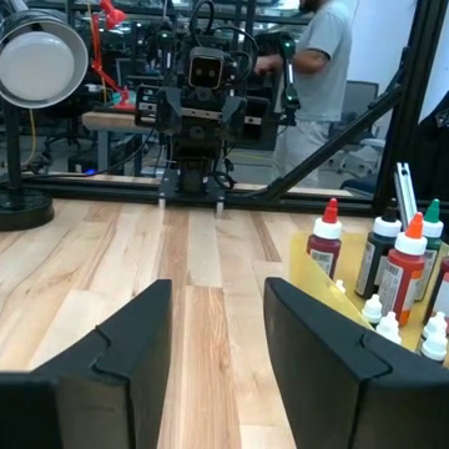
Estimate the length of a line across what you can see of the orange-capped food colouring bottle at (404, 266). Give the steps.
True span ≈ 3.3 cm
Opposite edges: (388, 262), (421, 272)
Span in the image = √((421 − 388)² + (272 − 262)²) = 34 px
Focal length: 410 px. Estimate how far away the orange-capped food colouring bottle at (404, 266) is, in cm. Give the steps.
Distance from the camera = focal length × true span ÷ span in the image = 410 × 3.3 ÷ 34 = 39.8 cm
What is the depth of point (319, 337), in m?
0.073
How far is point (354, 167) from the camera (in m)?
3.869
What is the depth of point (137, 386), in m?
0.065
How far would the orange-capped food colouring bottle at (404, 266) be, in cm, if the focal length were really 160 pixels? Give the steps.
Distance from the camera = focal length × true span ÷ span in the image = 160 × 3.3 ÷ 34 = 15.5 cm
